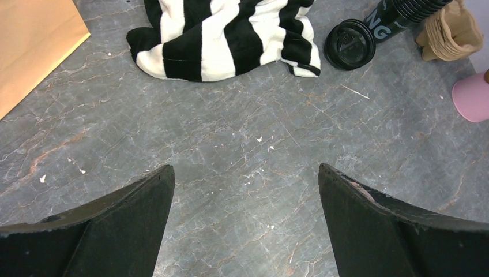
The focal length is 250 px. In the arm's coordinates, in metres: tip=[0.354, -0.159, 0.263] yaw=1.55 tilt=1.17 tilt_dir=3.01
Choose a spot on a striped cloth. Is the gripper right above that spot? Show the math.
Striped cloth: pixel (211, 38)
Where the gripper would land: (207, 194)
Error right in the picture: about -0.009 m
Error up in the picture: about 0.224 m
Picture right, in the arm's axes = (cos(yaw), sin(yaw)) = (cos(1.55), sin(1.55)) = (0.021, 1.000)
Picture up, in the arm's axes = (-sin(yaw), cos(yaw)) = (-1.000, 0.021)
Move = error right * picture right + error up * picture up = -0.009 * (0.021, 1.000) + 0.224 * (-1.000, 0.021) = (-0.224, -0.004) m
Goal = tip + move = (0.354, -0.159) + (-0.224, -0.004) = (0.130, -0.163) m
Length of the move = sqrt((-0.224)^2 + (-0.004)^2) = 0.224 m
Lined up (within 0.02 m)? 0.224 >= 0.02, so no
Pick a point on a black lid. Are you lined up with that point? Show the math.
Black lid: pixel (350, 42)
Where the gripper would land: (207, 194)
Error right in the picture: about 0.266 m
Error up in the picture: about 0.291 m
Picture right, in the arm's axes = (cos(yaw), sin(yaw)) = (cos(1.55), sin(1.55)) = (0.021, 1.000)
Picture up, in the arm's axes = (-sin(yaw), cos(yaw)) = (-1.000, 0.021)
Move = error right * picture right + error up * picture up = 0.266 * (0.021, 1.000) + 0.291 * (-1.000, 0.021) = (-0.285, 0.272) m
Goal = tip + move = (0.354, -0.159) + (-0.285, 0.272) = (0.069, 0.113) m
Length of the move = sqrt((-0.285)^2 + 0.272^2) = 0.394 m
Lined up (within 0.02 m)? 0.394 >= 0.02, so no
